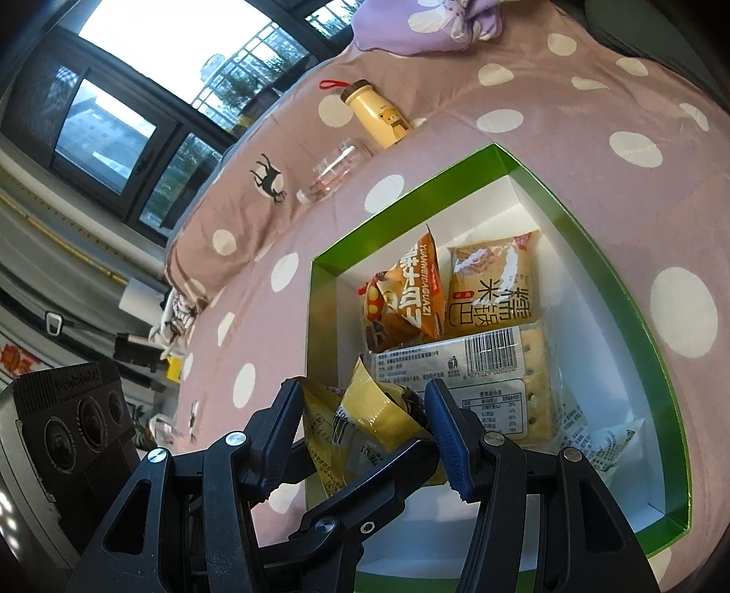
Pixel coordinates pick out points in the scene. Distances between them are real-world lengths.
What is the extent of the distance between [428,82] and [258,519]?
708 mm

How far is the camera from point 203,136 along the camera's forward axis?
0.873 meters

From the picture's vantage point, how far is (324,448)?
0.107m

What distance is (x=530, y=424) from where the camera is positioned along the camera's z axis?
97mm

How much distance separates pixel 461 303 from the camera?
18.4 centimetres

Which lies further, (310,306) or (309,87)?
(309,87)

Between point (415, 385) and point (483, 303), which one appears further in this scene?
point (483, 303)

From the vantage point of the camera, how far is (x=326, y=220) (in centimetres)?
44.1

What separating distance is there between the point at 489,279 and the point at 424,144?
0.293 m

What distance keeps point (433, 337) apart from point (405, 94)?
46.0 centimetres

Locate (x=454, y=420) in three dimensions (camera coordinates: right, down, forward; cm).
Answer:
(3.0, 3.6, 8.5)

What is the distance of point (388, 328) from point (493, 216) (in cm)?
14.7

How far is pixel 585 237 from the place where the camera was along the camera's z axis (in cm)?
10.7

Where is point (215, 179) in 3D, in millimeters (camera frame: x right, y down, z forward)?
(-349, -313, 546)

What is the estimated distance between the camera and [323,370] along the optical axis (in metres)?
0.212

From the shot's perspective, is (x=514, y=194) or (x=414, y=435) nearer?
(x=414, y=435)

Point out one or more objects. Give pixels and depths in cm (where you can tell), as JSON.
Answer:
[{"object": "yellow bottle", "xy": [379, 119], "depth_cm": 39.8}, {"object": "orange seed packet", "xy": [416, 291], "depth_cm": 17.5}, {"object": "green-rimmed white box", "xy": [411, 200], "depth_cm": 21.8}, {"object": "rice cracker packet", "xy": [497, 284], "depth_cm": 17.2}, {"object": "clear cracker pack", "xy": [502, 375]}, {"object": "clear plastic bottle", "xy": [337, 168]}]

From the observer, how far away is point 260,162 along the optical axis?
0.501 m
